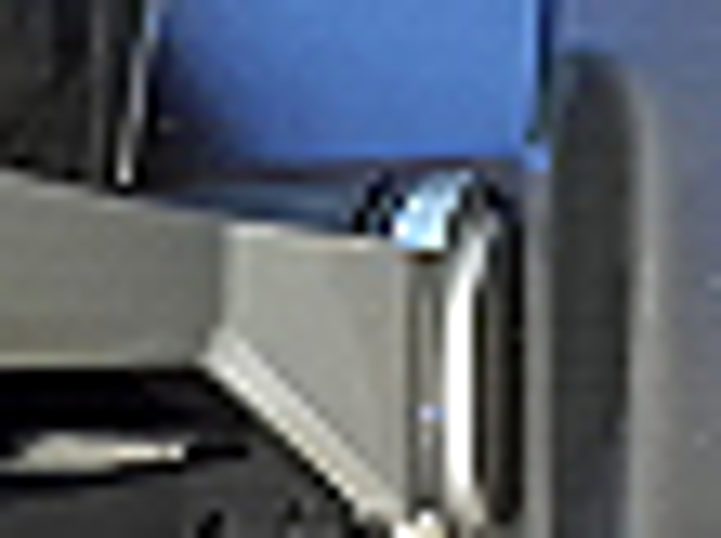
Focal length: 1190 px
- nearer item, pixel x=662, y=347 vs pixel x=85, y=164: pixel x=662, y=347
- depth difference (pixel x=229, y=6 farther than pixel x=386, y=269) (millimeters): 174
- pixel x=373, y=242 depth from viewpoint (millimeters): 296
